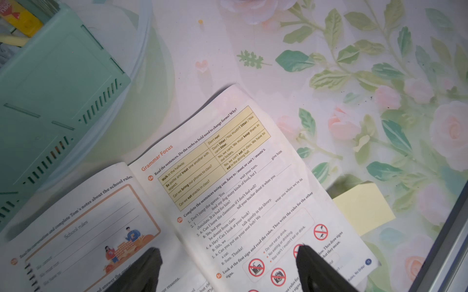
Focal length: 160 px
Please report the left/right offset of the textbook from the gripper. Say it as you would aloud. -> left: one centimetre
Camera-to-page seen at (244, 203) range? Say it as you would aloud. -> nineteen centimetres
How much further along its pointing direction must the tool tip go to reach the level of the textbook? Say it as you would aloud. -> eight centimetres
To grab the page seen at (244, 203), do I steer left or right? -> right
